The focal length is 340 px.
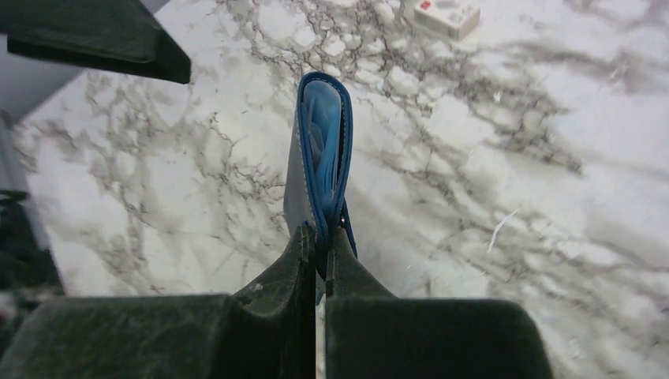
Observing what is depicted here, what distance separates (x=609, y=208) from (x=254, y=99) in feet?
1.051

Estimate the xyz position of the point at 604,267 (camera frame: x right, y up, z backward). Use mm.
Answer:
(171, -48, -215)

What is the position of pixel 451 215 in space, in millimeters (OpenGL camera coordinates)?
(86, -18, -255)

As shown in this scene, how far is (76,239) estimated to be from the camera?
1.135ft

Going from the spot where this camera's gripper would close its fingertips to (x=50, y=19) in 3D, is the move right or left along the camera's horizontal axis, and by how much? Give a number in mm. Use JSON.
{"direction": "left", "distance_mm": 76}

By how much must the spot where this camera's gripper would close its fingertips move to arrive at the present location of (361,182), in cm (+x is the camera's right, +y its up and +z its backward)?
(2.6, 2.6, -13.7)

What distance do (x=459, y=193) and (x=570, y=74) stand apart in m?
0.139

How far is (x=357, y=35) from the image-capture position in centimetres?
36.0

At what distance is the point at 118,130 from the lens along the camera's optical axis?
0.400 metres

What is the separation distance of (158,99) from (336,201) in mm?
362

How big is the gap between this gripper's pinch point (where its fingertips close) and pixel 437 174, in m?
0.152

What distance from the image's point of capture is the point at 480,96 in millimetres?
291

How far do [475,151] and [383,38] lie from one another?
159mm

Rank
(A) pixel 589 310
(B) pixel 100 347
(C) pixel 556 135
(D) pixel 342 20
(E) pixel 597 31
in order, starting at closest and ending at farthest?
(B) pixel 100 347 < (A) pixel 589 310 < (C) pixel 556 135 < (E) pixel 597 31 < (D) pixel 342 20

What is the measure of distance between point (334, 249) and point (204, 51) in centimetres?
39.4

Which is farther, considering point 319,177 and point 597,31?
point 597,31

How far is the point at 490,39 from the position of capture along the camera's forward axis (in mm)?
312

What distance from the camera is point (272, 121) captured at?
1.119ft

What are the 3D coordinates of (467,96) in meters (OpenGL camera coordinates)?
(0.113, 0.082, -0.294)

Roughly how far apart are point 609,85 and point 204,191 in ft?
1.163

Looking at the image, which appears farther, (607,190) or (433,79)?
(433,79)

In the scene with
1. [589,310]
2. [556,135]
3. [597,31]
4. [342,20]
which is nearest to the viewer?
[589,310]

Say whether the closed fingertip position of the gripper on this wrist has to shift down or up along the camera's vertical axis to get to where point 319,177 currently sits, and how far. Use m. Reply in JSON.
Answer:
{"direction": "up", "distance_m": 0.024}

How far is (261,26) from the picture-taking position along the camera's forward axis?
0.409 metres

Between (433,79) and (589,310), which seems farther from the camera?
(433,79)

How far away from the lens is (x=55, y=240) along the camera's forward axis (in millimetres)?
354

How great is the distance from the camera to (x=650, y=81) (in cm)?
25.8
